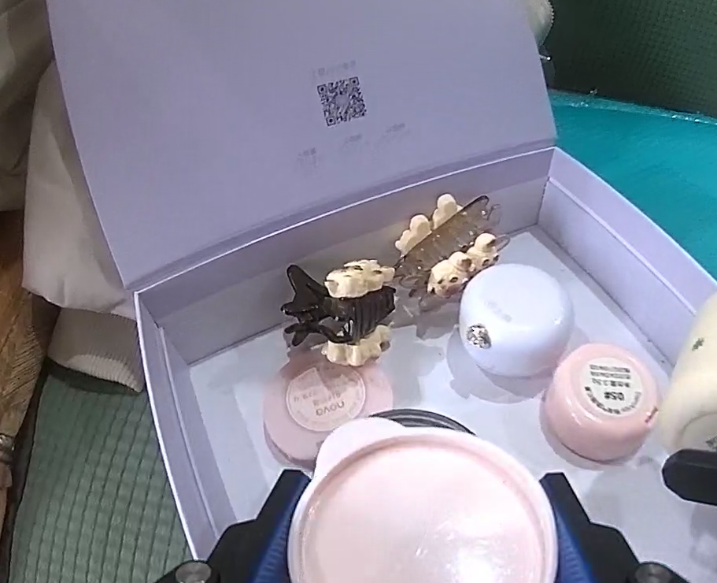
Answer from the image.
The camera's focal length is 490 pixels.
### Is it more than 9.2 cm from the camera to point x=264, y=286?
Yes

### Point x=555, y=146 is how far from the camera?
Roughly 23.0 cm

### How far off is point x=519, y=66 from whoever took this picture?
Roughly 21.3 cm

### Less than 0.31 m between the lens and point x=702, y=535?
Yes

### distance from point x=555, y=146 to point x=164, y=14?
Roughly 19.6 cm

